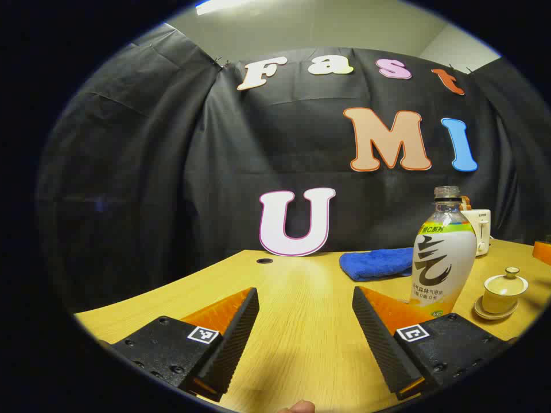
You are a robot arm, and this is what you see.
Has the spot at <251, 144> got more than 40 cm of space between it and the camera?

Yep

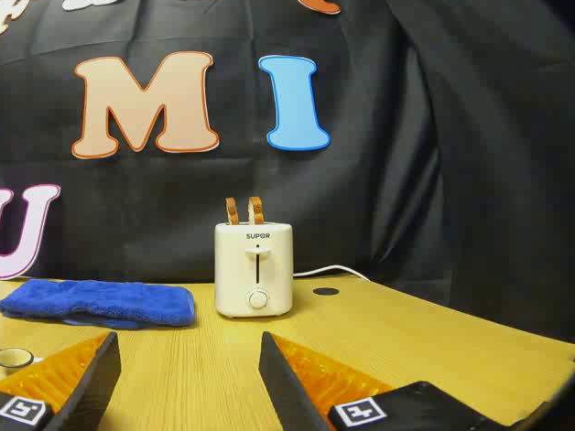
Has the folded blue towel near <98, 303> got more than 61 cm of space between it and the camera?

Nope

